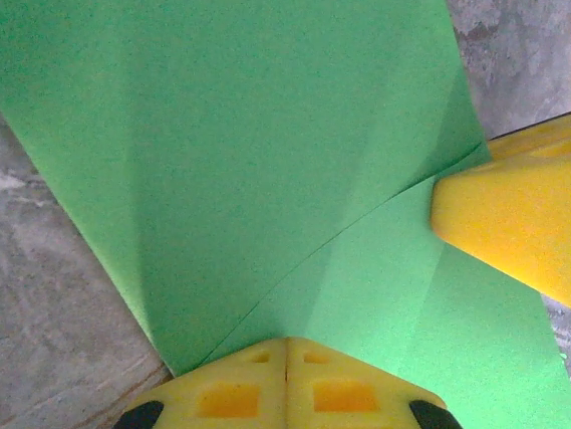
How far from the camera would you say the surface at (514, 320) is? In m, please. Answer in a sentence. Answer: The range from the camera to the surface at (514, 320) is 0.115 m.
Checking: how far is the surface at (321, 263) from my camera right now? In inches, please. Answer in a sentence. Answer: The surface at (321, 263) is at a depth of 3.6 in.
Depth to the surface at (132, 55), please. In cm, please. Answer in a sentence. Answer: The camera sees the surface at (132, 55) at a depth of 6.0 cm.
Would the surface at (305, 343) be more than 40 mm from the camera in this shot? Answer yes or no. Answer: yes
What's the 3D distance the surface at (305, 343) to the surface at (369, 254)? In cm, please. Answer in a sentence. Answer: The surface at (305, 343) and the surface at (369, 254) sit about 2.7 cm from each other.
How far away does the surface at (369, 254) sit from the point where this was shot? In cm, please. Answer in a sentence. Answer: The surface at (369, 254) sits 9.7 cm from the camera.
